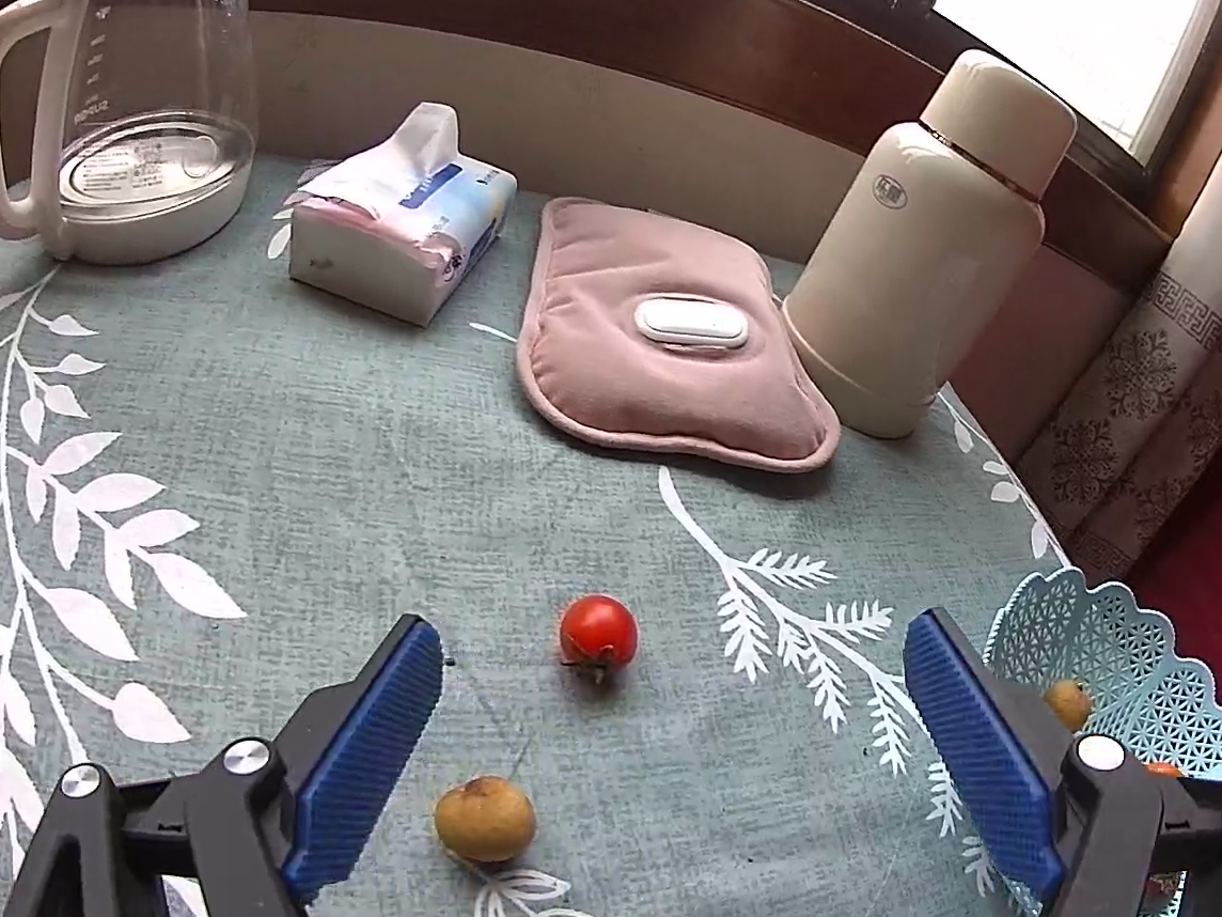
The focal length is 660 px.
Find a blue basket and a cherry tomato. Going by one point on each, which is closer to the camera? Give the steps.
Blue basket: at (1055, 628), depth ≈ 28.9 cm
Cherry tomato: at (599, 633), depth ≈ 21.4 cm
Compare the depths: 21.4 < 28.9
Closer: cherry tomato
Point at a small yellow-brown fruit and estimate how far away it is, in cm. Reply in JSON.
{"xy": [486, 821], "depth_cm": 15.2}
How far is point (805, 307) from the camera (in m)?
0.415
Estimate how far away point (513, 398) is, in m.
0.311
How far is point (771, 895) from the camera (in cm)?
17.9
